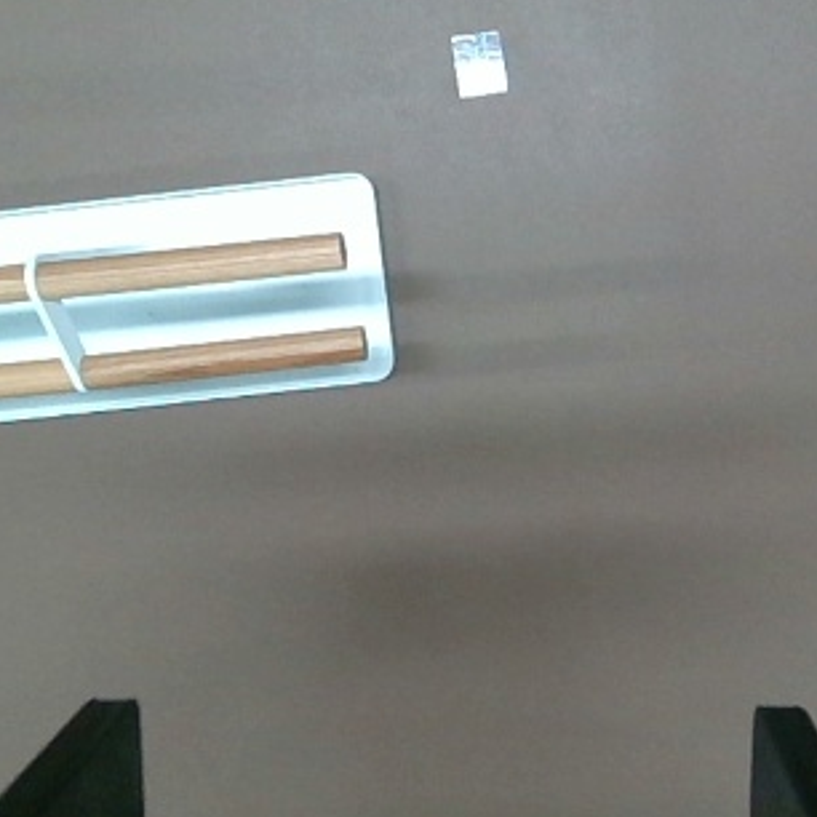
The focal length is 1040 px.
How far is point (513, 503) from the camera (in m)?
0.545
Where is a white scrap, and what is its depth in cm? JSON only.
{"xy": [476, 70], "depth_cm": 52.1}
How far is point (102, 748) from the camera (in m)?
0.137
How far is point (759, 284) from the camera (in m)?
0.536
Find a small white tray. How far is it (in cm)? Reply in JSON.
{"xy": [241, 305], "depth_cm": 52.8}
